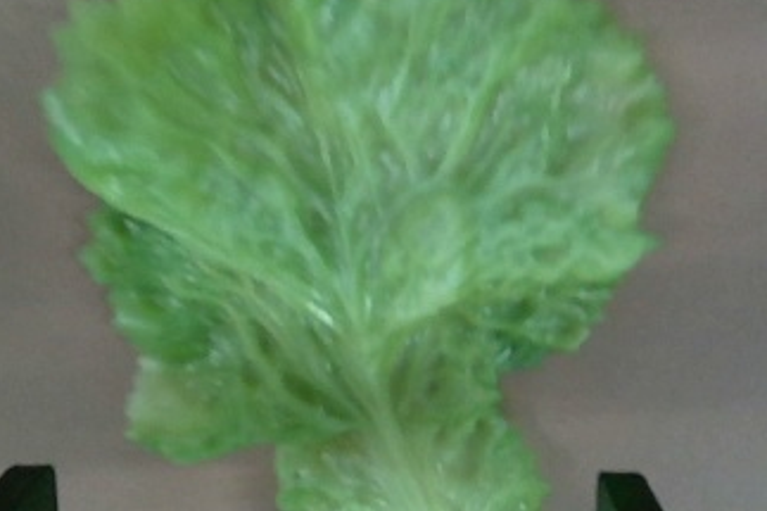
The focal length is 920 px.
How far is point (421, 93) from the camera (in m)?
0.17
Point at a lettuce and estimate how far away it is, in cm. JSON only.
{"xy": [366, 155], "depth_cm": 16.6}
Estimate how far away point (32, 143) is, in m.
0.18
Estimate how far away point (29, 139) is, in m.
0.18
